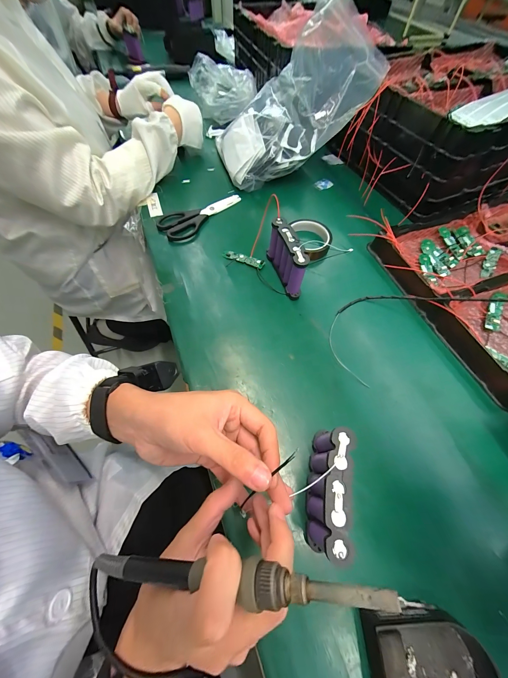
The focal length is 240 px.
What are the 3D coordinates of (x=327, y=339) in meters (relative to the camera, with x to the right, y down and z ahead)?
(0.116, 0.001, 0.380)

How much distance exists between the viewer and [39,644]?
206mm

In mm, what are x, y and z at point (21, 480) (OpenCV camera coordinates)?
(-223, 136, 232)

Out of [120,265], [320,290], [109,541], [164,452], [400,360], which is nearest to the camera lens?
[164,452]

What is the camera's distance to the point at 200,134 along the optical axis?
2.017 feet

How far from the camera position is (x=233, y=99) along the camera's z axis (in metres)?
0.681

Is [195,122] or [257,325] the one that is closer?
[257,325]

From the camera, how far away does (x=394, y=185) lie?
512mm

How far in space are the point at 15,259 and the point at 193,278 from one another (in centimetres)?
57.0

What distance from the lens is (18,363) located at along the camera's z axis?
279 millimetres

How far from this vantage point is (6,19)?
0.400 m

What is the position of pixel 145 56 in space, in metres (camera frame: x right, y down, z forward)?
(-0.486, -1.267, 1.086)

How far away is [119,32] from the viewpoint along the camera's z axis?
1101 mm

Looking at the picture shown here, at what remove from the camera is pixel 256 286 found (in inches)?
16.81

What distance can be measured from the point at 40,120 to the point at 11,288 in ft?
1.631

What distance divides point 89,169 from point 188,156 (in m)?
0.271

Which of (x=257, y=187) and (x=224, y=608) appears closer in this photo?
(x=224, y=608)

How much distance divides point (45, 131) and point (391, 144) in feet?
2.101

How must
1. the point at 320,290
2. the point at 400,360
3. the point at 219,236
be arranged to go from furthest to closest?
the point at 219,236, the point at 320,290, the point at 400,360

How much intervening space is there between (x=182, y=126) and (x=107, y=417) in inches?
26.53

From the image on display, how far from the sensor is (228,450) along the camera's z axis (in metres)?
0.188

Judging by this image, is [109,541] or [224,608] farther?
[109,541]

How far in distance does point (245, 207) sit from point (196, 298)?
11.18 inches
